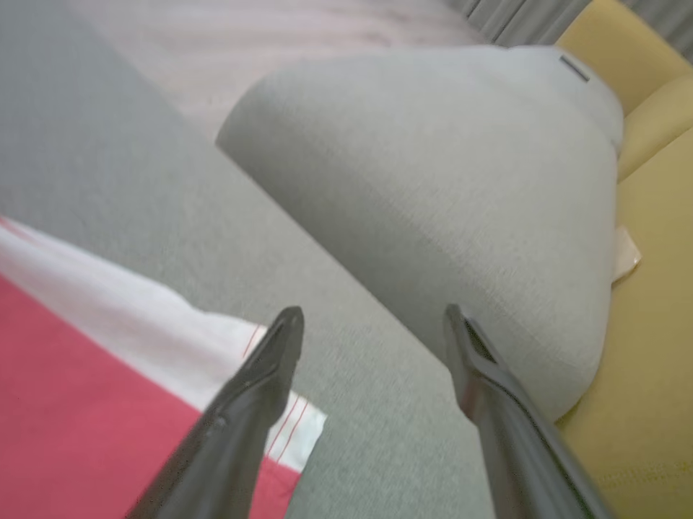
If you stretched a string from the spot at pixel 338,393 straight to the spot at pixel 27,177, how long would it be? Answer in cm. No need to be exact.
Somewhere around 19 cm.
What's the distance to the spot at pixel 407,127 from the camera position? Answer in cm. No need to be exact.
Roughly 45 cm.
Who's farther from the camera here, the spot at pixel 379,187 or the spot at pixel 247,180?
The spot at pixel 379,187 is more distant.
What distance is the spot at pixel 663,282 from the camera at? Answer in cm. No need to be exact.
48 cm from the camera.
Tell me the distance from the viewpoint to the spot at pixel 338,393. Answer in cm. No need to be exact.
19 cm, roughly.
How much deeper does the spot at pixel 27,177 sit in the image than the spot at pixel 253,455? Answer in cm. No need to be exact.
11 cm behind.
